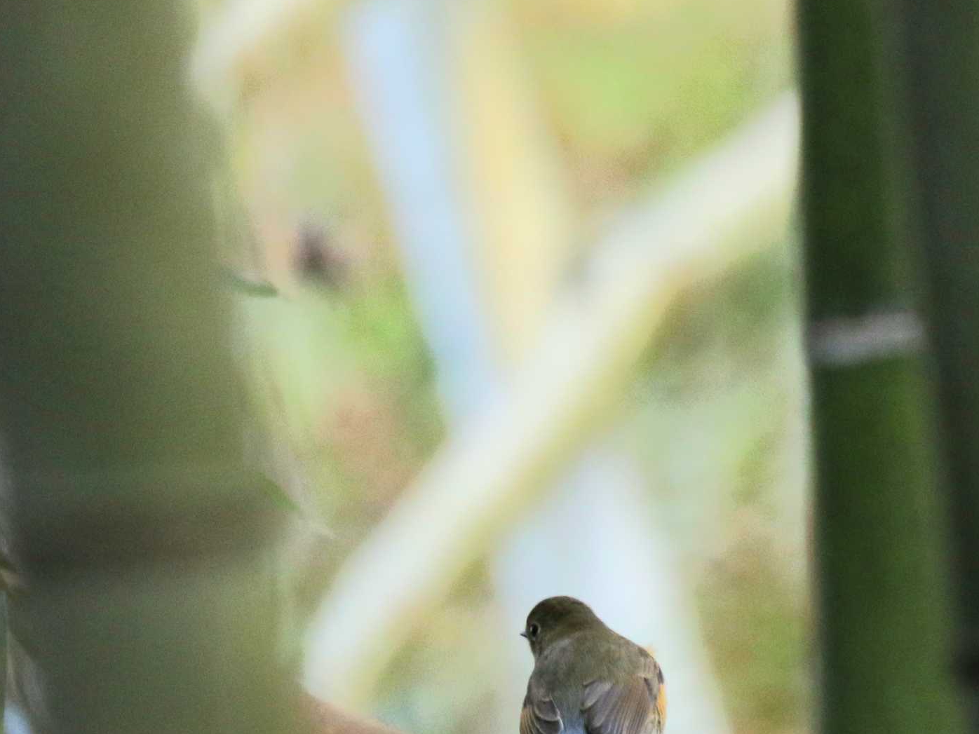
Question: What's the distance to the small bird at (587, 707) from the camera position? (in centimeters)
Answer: 205.5 cm

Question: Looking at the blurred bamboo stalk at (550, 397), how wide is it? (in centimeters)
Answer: 8.8 cm

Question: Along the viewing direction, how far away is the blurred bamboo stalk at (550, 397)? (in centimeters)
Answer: 315.5 cm

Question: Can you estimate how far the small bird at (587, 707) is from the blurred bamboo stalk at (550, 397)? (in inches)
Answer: 44.9 in

